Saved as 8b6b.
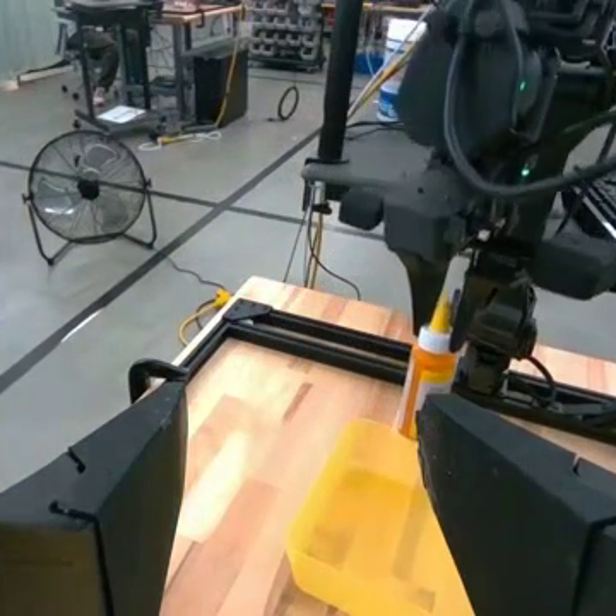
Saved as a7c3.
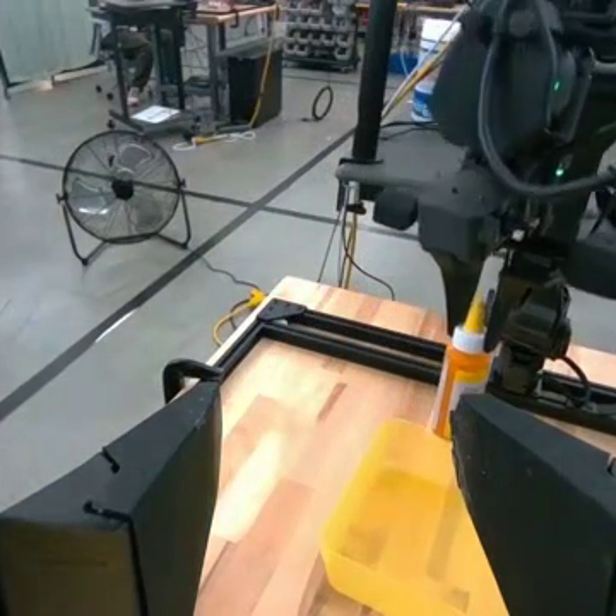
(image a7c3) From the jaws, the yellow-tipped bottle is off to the right as seen in the photo.
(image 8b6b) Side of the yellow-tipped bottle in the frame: right.
